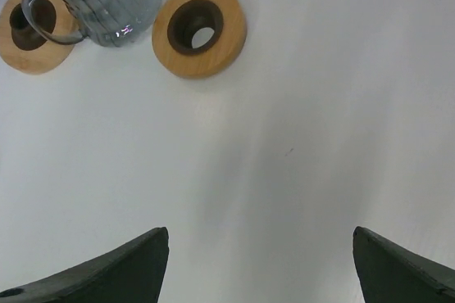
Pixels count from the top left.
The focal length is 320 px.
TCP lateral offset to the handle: 221 mm to the left
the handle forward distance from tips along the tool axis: 310 mm
